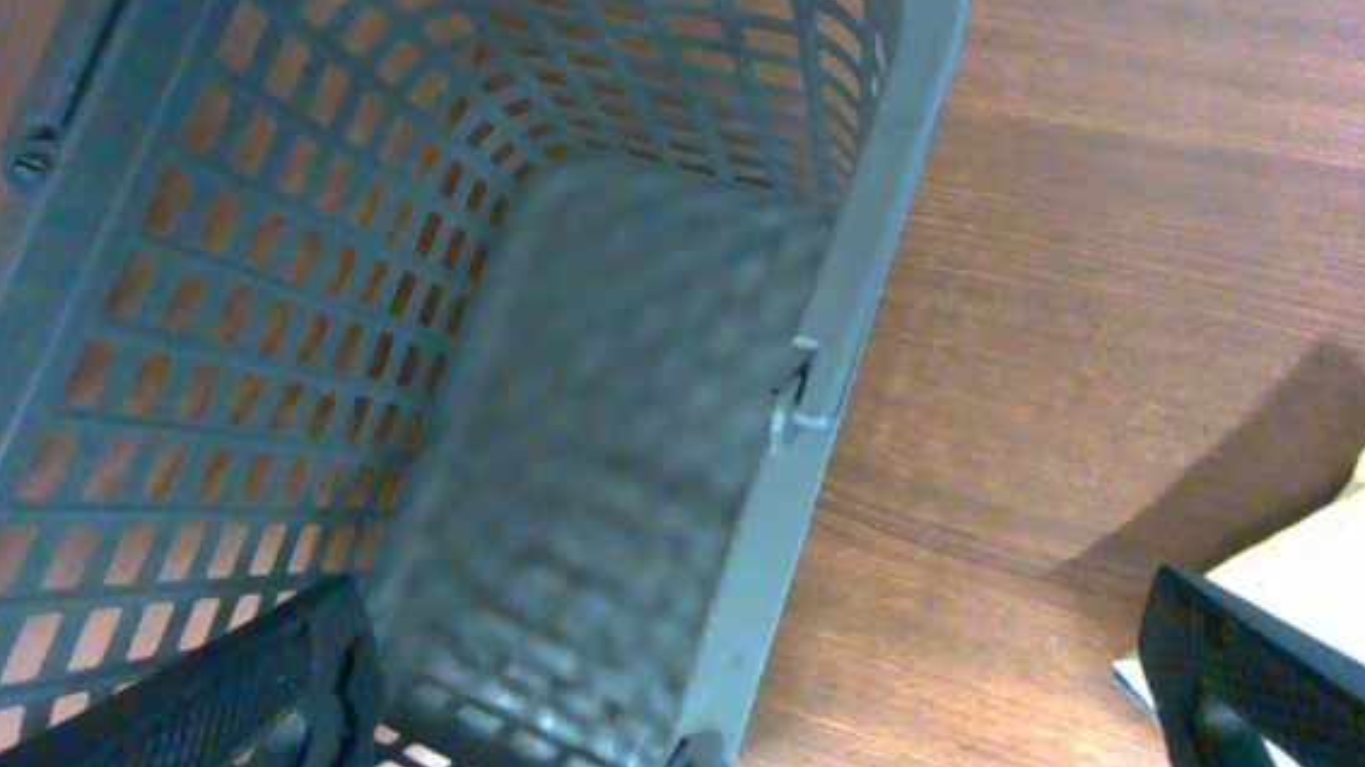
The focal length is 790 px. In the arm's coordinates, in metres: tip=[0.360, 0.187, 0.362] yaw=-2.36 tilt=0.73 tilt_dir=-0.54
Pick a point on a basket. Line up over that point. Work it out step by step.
Basket: pixel (917, 49)
Spot straight below the gripper: (895, 551)
Error right in the picture ~ 0.024 m
Error up in the picture ~ 0.137 m
Picture right, in the arm's axes = (cos(yaw), sin(yaw)) = (cos(-2.36), sin(-2.36)) = (-0.710, -0.704)
Picture up, in the arm's axes = (-sin(yaw), cos(yaw)) = (0.704, -0.710)
Move = error right * picture right + error up * picture up = 0.024 * (-0.710, -0.704) + 0.137 * (0.704, -0.710) = (0.079, -0.114) m
Target = tip + move = (0.360, 0.187) + (0.079, -0.114) = (0.439, 0.073) m
Length of the move = sqrt(0.079**2 + (-0.114)**2) = 0.139 m
Already lined up (within 0.02 m)? 0.139 >= 0.02, so no
